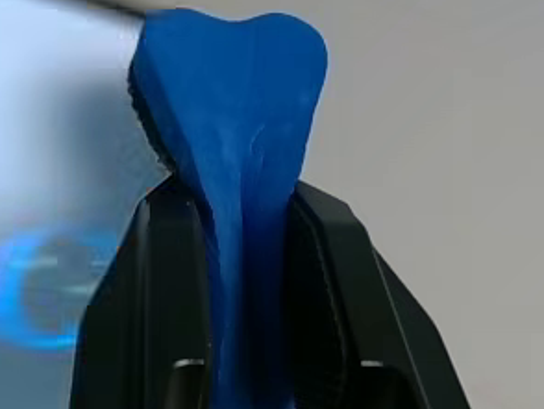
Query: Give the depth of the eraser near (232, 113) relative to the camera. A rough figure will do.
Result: 13 centimeters
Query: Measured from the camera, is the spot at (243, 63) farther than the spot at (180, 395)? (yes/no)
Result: Yes
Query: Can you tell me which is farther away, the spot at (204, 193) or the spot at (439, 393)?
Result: The spot at (204, 193)
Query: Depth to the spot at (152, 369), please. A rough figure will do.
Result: 9 centimeters
